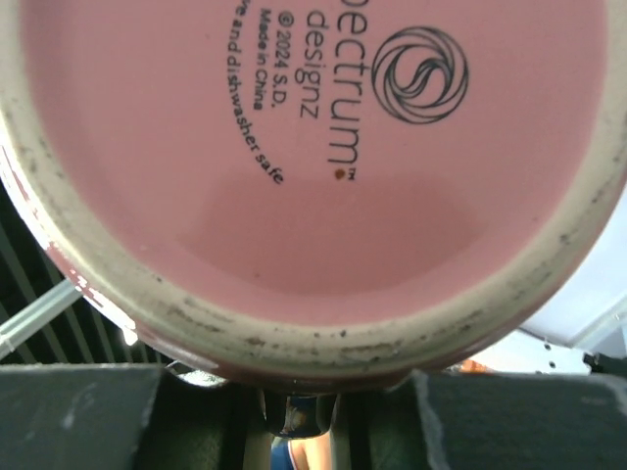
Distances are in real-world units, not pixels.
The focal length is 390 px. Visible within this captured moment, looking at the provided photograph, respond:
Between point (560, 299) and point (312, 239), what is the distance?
881mm

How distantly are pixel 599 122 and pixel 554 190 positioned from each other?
0.014 meters

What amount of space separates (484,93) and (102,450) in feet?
0.225

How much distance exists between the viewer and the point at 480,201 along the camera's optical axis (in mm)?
61

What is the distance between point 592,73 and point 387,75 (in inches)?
1.35

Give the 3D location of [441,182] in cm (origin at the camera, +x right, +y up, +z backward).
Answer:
(2.0, 0.9, -6.1)

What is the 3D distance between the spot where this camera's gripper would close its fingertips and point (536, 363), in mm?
443

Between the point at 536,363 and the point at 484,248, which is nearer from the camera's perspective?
the point at 484,248

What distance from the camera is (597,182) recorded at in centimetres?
6.1

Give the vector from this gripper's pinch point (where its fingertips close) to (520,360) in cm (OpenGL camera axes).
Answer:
(26.1, -13.2, -32.4)

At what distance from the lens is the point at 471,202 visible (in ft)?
0.200

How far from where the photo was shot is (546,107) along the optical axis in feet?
0.206

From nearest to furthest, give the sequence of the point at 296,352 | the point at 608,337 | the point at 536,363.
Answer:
the point at 296,352 → the point at 536,363 → the point at 608,337

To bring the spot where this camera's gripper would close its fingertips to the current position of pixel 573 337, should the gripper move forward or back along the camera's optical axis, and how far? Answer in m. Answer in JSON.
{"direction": "forward", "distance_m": 0.656}

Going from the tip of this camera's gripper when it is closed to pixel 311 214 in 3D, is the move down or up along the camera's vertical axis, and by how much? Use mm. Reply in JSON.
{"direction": "up", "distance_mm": 24}

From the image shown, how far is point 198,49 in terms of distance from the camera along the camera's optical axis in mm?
59

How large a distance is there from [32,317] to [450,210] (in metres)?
1.081

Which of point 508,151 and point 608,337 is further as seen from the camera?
point 608,337

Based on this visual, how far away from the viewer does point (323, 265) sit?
6.0 centimetres

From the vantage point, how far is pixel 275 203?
60 mm

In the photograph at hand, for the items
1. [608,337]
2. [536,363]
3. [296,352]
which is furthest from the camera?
[608,337]

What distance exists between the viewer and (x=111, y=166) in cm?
5.8

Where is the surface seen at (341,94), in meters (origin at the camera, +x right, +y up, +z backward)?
(0.005, 0.023, -0.062)

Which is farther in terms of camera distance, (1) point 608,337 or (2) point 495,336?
(1) point 608,337

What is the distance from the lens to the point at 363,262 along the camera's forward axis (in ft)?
0.200

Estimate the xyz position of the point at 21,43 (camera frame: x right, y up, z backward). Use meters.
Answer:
(-0.043, 0.028, -0.055)
